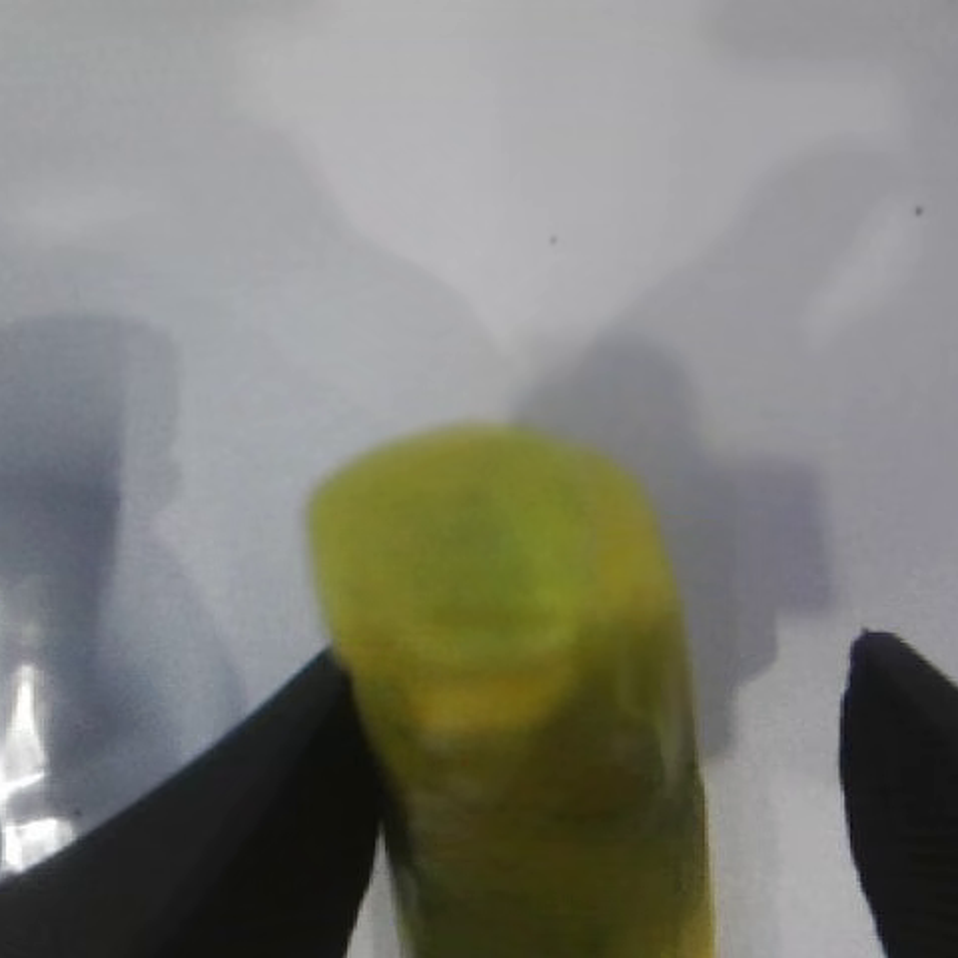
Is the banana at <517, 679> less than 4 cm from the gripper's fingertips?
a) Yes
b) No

a) Yes

